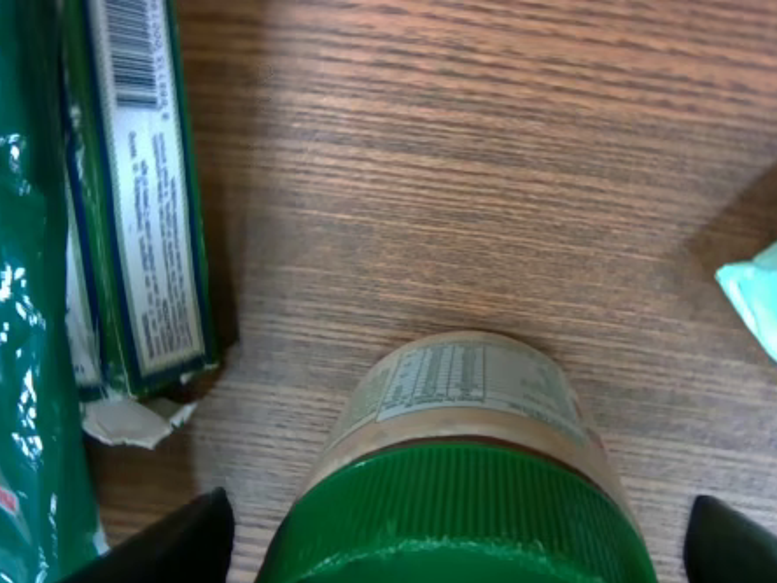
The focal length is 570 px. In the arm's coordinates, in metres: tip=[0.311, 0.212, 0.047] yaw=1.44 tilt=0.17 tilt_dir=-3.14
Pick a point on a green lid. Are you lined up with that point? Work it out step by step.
Green lid: pixel (454, 534)
Spot straight below the gripper: (464, 389)
Error right in the picture ≈ 0.000 m
Error up in the picture ≈ 0.016 m (as if seen from straight overhead; perspective puts the point's pixel below the landing spot)
Picture right, in the arm's axes = (cos(yaw), sin(yaw)) = (cos(1.44), sin(1.44)) = (0.130, 0.991)
Picture up, in the arm's axes = (-sin(yaw), cos(yaw)) = (-0.991, 0.130)
Move = error right * picture right + error up * picture up = 0.000 * (0.130, 0.991) + 0.016 * (-0.991, 0.130) = (-0.016, 0.002) m
Target = tip + move = (0.311, 0.212) + (-0.016, 0.002) = (0.295, 0.214) m
Distance to move = sqrt((-0.016)^2 + 0.002^2) = 0.016 m
Lined up (within 0.02 m)? 0.016 < 0.02, so yes
